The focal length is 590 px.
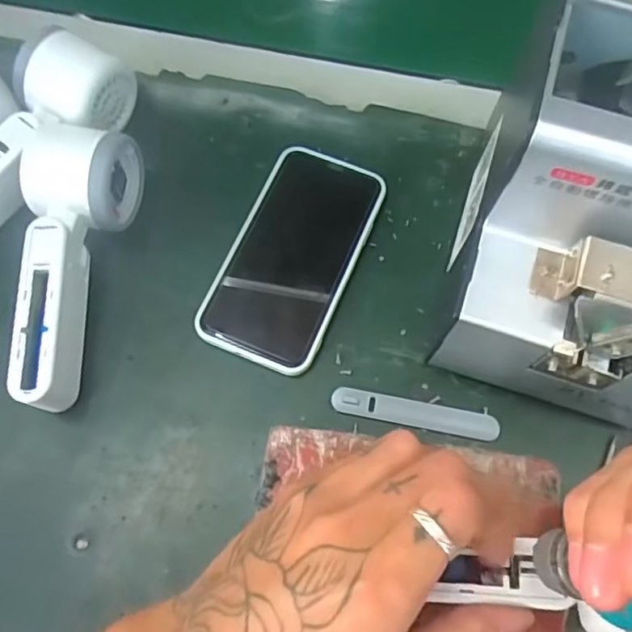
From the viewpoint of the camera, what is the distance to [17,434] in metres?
0.33

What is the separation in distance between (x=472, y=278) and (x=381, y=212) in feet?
0.39

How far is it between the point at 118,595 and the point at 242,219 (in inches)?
8.73

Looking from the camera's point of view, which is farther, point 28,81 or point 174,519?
point 28,81

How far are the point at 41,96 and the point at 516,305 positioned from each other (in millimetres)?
306

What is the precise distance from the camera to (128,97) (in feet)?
1.28

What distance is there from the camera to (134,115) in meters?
0.40

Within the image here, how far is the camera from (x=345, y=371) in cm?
34.6

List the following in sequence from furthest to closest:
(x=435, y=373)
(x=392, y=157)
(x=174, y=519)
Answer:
1. (x=392, y=157)
2. (x=435, y=373)
3. (x=174, y=519)

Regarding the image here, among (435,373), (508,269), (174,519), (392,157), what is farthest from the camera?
(392,157)

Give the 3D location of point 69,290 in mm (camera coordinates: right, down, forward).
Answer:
(-137, -14, 328)

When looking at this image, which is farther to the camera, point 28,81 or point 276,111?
point 276,111

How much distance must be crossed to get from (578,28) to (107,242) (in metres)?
0.28

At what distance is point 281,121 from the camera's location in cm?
40.4

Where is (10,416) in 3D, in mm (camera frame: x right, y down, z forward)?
(-170, 56, 328)

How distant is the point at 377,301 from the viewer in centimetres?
36.5

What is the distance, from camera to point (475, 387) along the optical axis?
1.129ft

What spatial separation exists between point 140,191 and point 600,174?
26.7cm

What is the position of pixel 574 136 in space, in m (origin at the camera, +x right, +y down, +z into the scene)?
(0.104, -0.072, 0.237)

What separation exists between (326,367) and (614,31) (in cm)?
22.3

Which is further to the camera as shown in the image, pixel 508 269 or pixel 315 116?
pixel 315 116

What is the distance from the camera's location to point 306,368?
0.34 m

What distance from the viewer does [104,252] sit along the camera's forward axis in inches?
14.17
